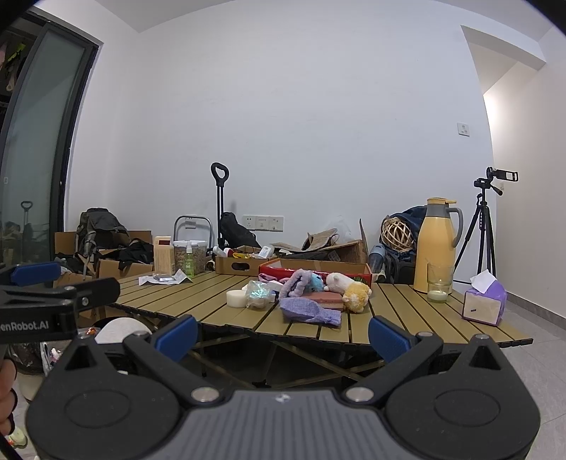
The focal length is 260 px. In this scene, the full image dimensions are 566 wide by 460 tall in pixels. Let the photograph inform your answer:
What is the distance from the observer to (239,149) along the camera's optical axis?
1555 mm

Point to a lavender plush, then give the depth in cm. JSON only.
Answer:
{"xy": [297, 281], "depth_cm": 60.8}

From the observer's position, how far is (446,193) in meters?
1.322

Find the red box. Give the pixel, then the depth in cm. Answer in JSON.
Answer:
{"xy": [315, 273], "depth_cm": 65.0}

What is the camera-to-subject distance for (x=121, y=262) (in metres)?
1.085

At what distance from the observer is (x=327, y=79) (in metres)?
1.391

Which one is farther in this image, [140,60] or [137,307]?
[140,60]

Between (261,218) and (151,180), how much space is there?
0.907 meters

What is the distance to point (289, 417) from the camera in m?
0.048

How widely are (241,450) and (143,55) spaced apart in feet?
9.008

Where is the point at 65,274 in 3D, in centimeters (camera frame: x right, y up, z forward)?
(-140.5, -11.2, 125.7)

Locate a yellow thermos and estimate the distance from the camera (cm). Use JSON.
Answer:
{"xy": [437, 244], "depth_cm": 71.5}

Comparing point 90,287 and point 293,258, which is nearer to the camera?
point 90,287

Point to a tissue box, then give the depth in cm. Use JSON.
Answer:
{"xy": [485, 306], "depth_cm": 45.3}

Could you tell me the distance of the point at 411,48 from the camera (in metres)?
1.229

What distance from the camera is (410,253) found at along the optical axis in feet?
3.989

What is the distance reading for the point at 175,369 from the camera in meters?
0.066

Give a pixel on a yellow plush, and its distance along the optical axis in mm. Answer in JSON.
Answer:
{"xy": [356, 294], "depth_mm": 574}

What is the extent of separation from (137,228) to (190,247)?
3.761ft

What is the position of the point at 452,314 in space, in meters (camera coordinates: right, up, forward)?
(0.412, -0.142, 0.537)

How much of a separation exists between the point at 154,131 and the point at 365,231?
166.7 cm

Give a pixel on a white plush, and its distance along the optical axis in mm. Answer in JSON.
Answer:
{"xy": [338, 281], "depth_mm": 631}

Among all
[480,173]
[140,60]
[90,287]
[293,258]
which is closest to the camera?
[90,287]
